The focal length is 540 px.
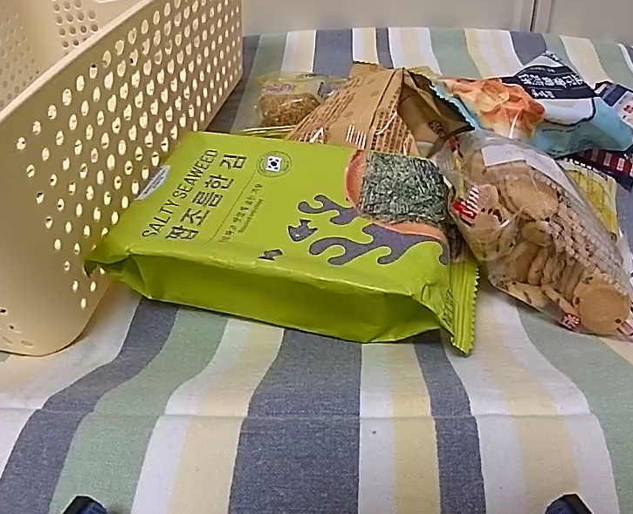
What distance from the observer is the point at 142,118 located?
22.5 centimetres

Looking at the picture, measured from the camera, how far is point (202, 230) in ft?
0.646

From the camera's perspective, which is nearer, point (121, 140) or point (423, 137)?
point (121, 140)

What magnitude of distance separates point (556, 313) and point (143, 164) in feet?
0.608

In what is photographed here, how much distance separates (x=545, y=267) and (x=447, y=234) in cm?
3.9

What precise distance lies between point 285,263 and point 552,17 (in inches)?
15.31

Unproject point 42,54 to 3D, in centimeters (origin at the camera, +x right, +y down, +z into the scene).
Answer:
(-21.3, -17.0, 36.9)

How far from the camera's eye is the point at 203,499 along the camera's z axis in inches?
4.57

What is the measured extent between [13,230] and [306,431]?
0.112m

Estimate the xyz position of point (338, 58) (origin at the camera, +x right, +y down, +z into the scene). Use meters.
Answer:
(0.016, -0.150, 0.385)

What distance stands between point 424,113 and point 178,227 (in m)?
0.139

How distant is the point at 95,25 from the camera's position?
1.176 feet

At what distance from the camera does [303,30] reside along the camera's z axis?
16.73 inches

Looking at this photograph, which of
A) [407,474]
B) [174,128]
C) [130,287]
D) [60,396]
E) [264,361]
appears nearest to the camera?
[407,474]

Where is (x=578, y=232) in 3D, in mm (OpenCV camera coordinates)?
(97, -12, 184)

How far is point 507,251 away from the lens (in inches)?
7.48

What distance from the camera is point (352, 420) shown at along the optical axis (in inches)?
5.28

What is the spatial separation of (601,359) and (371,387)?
8.9 centimetres

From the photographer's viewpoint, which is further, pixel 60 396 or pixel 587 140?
pixel 587 140

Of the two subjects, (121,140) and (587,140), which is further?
(587,140)

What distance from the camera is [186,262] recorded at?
189 millimetres

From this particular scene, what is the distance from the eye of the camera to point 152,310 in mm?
212

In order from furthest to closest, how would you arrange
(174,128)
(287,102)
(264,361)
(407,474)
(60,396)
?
1. (287,102)
2. (174,128)
3. (264,361)
4. (60,396)
5. (407,474)
